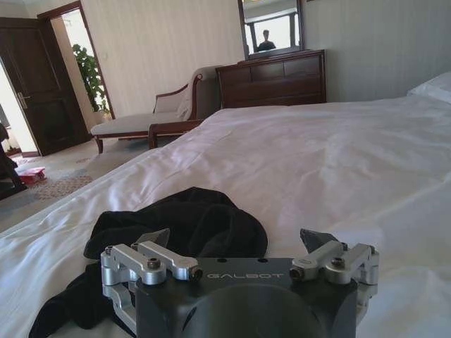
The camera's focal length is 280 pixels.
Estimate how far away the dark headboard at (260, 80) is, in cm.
295.5
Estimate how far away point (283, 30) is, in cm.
306.7
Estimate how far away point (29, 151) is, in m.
4.345
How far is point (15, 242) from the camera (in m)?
0.571
